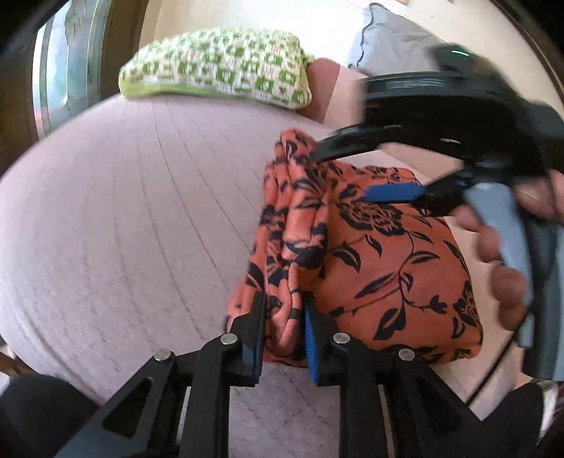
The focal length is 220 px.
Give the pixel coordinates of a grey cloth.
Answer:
(391,35)

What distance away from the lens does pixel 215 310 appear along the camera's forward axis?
0.429 ft

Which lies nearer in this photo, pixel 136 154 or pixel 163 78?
pixel 136 154

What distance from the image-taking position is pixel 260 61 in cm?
36.5

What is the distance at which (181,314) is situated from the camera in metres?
0.12

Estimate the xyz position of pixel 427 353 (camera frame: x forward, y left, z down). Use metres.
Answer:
(0.112, -0.104, 0.079)

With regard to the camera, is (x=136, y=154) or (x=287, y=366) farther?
(x=136, y=154)

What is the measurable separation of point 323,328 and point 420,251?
0.12 metres

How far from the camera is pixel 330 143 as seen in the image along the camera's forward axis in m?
0.13

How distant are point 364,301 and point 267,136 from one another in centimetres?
31.6

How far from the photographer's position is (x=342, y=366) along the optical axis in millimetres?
67

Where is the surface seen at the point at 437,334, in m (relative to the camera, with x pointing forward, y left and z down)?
(0.113, -0.111, 0.066)

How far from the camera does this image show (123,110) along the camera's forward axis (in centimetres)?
30.7

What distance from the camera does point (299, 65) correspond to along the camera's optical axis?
1.300ft

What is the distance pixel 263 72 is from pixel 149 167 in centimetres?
36.5

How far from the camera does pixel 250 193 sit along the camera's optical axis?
222 millimetres

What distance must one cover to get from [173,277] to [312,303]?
9.5cm

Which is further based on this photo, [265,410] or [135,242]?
[135,242]

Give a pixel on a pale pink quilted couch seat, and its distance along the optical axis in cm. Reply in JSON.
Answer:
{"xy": [123, 218], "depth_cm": 15.0}
